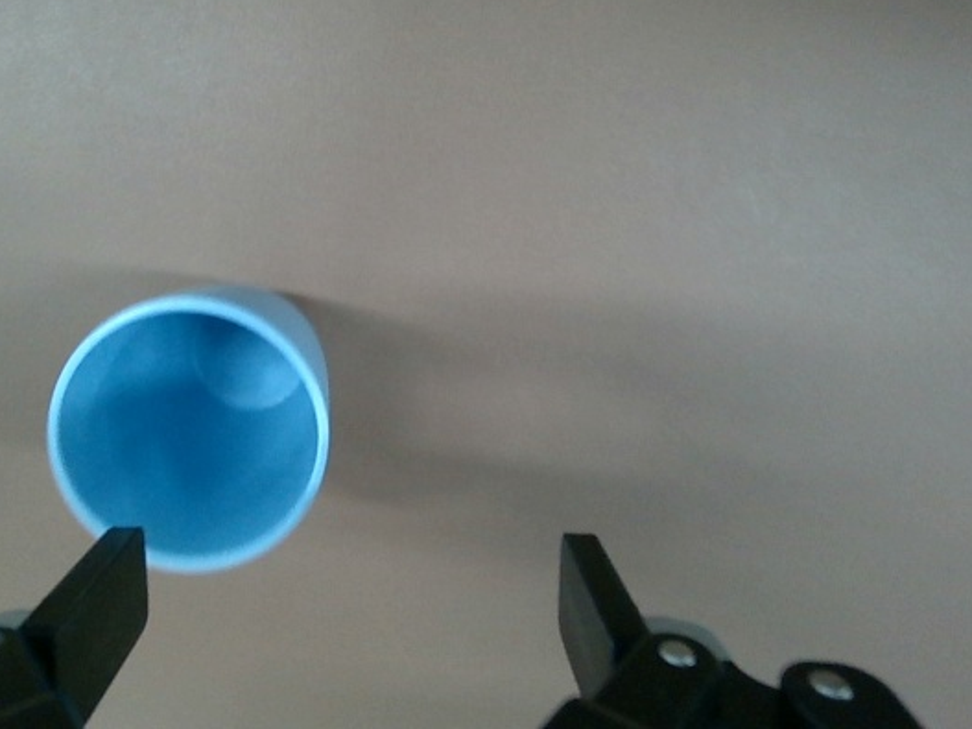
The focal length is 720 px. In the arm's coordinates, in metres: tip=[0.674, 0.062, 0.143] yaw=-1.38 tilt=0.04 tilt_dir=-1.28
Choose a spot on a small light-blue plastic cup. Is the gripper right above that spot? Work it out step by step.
Small light-blue plastic cup: pixel (190, 405)
Spot straight below the gripper: (364, 391)
Error right in the picture: about -0.069 m
Error up in the picture: about 0.000 m
Picture right, in the arm's axes = (cos(yaw), sin(yaw)) = (cos(-1.38), sin(-1.38)) = (0.190, -0.982)
Picture up, in the arm's axes = (-sin(yaw), cos(yaw)) = (0.982, 0.190)
Move = error right * picture right + error up * picture up = -0.069 * (0.190, -0.982) + 0.000 * (0.982, 0.190) = (-0.013, 0.068) m
New position = tip + move = (0.674, 0.062) + (-0.013, 0.068) = (0.661, 0.130) m
Length of the move = sqrt((-0.013)^2 + 0.068^2) = 0.069 m
Lined up (within 0.02 m)? 0.069 >= 0.02, so no
